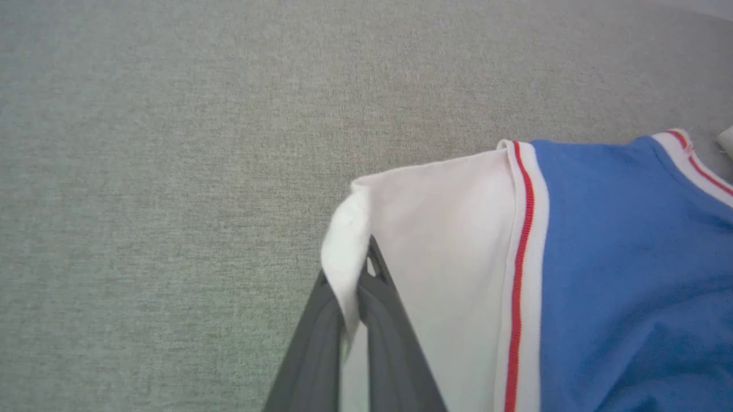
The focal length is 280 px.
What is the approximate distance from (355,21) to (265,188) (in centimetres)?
13.9

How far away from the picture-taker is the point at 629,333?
118 millimetres

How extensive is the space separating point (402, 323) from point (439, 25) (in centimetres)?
21.3

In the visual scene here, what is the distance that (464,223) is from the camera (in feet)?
0.445

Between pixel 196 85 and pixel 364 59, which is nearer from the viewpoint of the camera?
pixel 196 85

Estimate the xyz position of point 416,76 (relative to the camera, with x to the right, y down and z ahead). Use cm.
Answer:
(3.2, -7.7, 17.5)

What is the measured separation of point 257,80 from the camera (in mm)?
161

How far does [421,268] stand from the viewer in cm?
12.7

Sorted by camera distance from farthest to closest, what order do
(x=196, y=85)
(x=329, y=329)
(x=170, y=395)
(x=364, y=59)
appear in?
1. (x=364, y=59)
2. (x=196, y=85)
3. (x=170, y=395)
4. (x=329, y=329)

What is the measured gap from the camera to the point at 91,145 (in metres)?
0.135

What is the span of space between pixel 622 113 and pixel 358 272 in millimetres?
226

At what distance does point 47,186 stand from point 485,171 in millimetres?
213

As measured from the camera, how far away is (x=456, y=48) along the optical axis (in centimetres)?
19.3

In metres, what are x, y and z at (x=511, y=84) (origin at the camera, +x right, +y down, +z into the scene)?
(0.097, -0.076, 0.184)

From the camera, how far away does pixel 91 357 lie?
0.106 metres

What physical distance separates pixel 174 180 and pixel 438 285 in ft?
0.433

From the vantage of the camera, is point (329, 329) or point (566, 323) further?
point (566, 323)

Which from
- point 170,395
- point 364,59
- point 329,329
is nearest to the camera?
point 329,329

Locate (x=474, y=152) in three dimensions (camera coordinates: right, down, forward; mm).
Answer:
(61, -26, 155)

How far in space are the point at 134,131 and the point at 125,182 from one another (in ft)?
0.095

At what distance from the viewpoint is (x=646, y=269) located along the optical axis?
0.129 meters

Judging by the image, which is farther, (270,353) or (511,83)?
(511,83)

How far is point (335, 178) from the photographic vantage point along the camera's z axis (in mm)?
140
